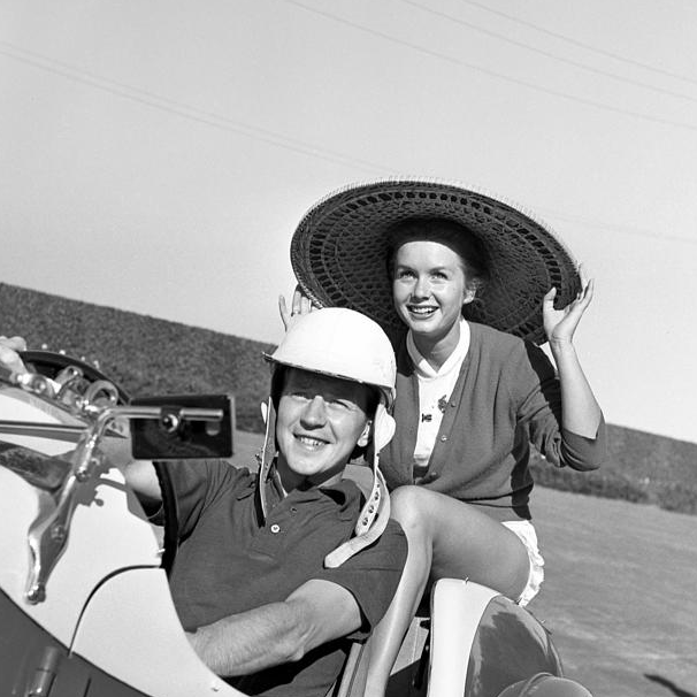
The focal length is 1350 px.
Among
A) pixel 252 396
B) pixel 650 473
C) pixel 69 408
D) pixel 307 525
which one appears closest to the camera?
pixel 69 408

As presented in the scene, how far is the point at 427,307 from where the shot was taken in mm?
3735

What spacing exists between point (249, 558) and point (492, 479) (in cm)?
135

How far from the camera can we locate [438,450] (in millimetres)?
3671

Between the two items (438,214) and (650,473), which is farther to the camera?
(650,473)

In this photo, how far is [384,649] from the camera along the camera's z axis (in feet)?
8.49

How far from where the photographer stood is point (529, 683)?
110 inches

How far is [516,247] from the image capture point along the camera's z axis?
372 centimetres

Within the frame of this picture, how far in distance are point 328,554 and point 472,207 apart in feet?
4.76

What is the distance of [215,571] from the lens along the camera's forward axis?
8.05 ft

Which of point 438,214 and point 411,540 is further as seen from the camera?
point 438,214

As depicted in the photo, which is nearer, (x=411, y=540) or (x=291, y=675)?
(x=291, y=675)

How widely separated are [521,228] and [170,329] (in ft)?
42.0

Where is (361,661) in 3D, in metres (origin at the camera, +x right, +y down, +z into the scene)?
(0.03, 0.59, 2.54)

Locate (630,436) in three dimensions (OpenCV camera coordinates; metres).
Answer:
(5.51, 1.72, 26.27)

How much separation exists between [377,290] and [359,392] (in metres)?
1.28

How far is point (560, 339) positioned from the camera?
3.69m

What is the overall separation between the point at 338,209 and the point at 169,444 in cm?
206

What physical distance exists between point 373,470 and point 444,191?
1.11 meters

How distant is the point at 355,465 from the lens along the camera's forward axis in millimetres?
3052

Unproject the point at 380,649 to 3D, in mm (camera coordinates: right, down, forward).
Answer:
(61, 580, 2581)

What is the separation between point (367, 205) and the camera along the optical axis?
3.75 metres

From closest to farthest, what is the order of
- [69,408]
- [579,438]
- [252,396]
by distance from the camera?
[69,408] → [579,438] → [252,396]
